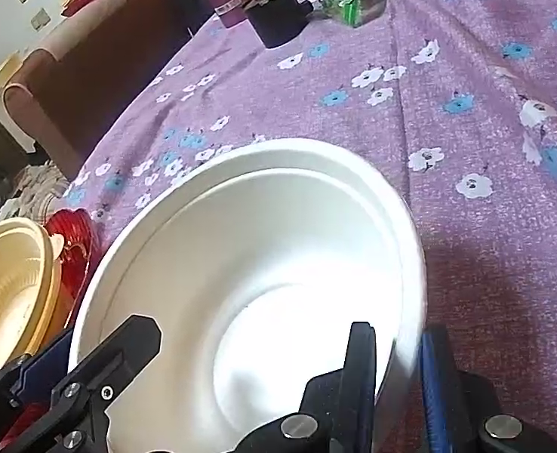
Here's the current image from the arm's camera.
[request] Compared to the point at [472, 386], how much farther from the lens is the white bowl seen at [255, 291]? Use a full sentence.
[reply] Along the optical axis, the white bowl seen at [255, 291] lies beyond the point at [472, 386] by 12.2 centimeters.
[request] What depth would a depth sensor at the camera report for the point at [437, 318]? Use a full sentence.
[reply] The point at [437, 318] is at a depth of 17.9 centimeters.
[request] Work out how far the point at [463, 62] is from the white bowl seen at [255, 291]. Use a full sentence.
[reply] Measured in 3D, the distance from the point at [463, 62] to the white bowl seen at [255, 291] is 18.3 centimeters.
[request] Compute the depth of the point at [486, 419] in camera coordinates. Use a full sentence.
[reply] The point at [486, 419] appears at a camera distance of 7.7 centimeters.
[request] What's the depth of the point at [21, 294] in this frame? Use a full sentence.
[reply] From the look of it, the point at [21, 294] is 33.9 centimeters from the camera.
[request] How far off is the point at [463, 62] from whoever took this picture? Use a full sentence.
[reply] The z-distance from the camera to the point at [463, 62] is 25.4 centimeters.
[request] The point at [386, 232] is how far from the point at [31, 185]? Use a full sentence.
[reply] In the real scene, the point at [31, 185] and the point at [386, 232] are separated by 279.8 centimeters, point to point.
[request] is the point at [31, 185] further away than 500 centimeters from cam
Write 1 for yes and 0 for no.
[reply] 0
